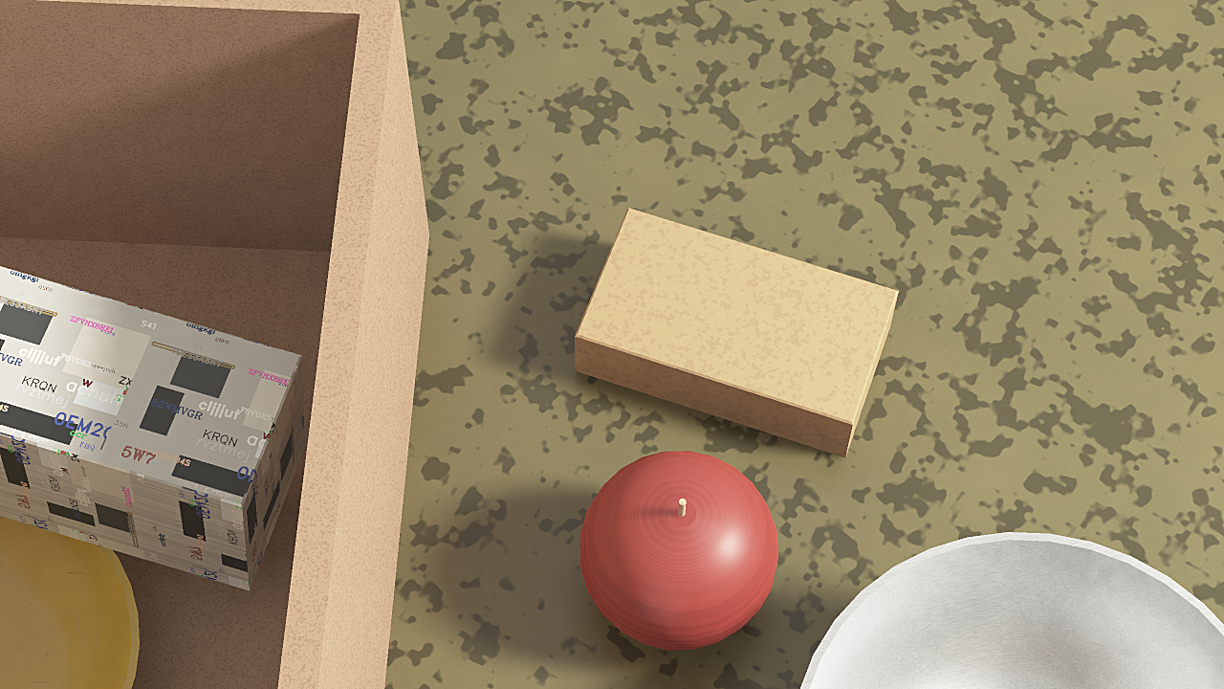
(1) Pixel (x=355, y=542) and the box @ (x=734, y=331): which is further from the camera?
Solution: Seen from the camera, of pixel (x=355, y=542) and the box @ (x=734, y=331) the further one is the box @ (x=734, y=331).
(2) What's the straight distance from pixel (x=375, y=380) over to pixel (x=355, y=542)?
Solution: The distance from pixel (x=375, y=380) to pixel (x=355, y=542) is 6.3 centimetres.
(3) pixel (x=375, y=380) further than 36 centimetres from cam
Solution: yes
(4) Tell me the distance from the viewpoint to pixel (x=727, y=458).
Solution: From the viewpoint of this photo, pixel (x=727, y=458) is 90.6 centimetres away.
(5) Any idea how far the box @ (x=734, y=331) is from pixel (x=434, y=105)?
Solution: Straight-line distance, the box @ (x=734, y=331) to pixel (x=434, y=105): 17.9 centimetres.
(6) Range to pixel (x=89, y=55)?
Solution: The picture puts pixel (x=89, y=55) at a depth of 82.8 centimetres.
